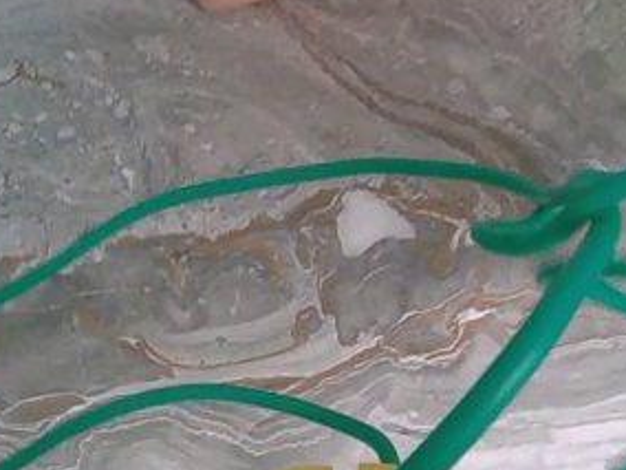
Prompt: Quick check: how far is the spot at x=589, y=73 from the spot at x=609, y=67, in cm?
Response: Approx. 0.8 centimetres

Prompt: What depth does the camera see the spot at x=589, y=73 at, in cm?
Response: Approx. 27.0 centimetres

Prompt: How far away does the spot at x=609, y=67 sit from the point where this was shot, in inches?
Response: Approx. 10.8 inches

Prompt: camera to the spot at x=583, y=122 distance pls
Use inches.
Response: Approx. 10.4 inches

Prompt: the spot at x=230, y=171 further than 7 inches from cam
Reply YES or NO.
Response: YES

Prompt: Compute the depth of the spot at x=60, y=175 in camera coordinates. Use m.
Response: Approx. 0.217 metres

